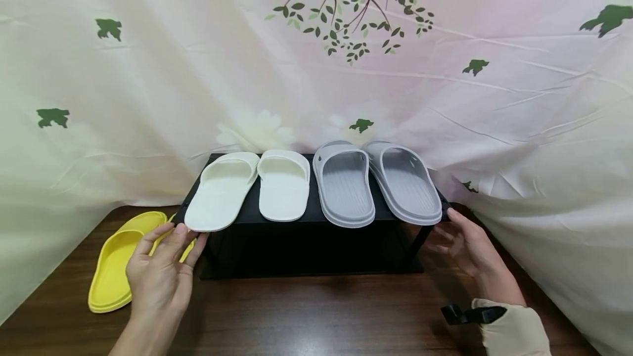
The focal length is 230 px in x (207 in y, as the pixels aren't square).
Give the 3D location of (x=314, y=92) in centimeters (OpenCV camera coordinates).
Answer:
(0.2, -18.2, 43.5)

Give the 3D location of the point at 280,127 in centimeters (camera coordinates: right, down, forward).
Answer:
(-7.1, -12.4, 49.9)

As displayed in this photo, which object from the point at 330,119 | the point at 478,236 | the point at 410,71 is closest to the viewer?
the point at 478,236

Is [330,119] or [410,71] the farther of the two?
[330,119]

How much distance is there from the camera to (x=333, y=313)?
41.1 centimetres

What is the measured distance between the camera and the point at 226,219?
0.343 metres

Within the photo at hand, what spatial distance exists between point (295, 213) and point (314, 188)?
8.0 cm

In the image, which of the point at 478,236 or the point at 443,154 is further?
the point at 443,154

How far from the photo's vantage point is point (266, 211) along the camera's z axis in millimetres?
359

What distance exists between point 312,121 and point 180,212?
0.313 metres

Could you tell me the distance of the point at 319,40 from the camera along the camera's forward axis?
35.8 cm

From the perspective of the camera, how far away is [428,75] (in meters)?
0.433

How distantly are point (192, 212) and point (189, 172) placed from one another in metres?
0.201

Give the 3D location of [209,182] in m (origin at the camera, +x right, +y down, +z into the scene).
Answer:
(-0.188, 0.010, 0.417)

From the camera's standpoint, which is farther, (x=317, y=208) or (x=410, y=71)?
(x=410, y=71)

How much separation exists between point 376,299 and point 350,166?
292 mm

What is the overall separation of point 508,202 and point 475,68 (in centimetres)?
30.5

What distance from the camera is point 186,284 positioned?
304mm

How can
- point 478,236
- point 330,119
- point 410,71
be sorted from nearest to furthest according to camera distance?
1. point 478,236
2. point 410,71
3. point 330,119

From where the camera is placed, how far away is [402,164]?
0.487 meters

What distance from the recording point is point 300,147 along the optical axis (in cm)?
54.0

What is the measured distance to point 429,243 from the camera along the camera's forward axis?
471 millimetres

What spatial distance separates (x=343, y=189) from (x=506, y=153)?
1.142 feet
